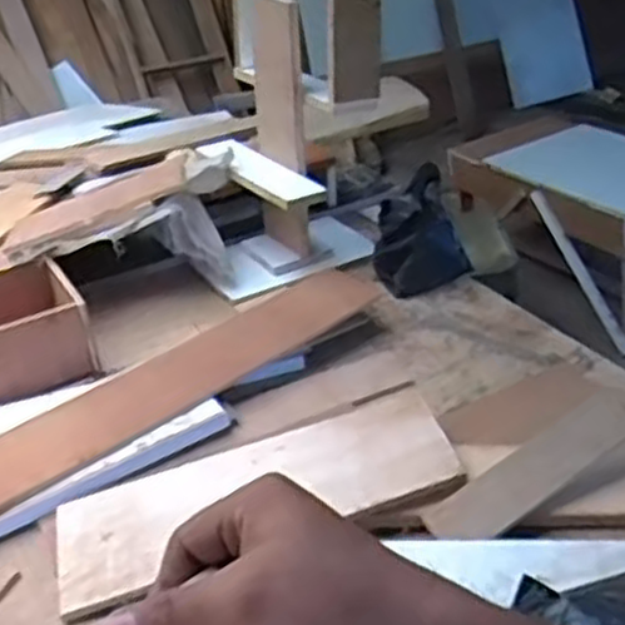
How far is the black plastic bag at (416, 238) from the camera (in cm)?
153.7
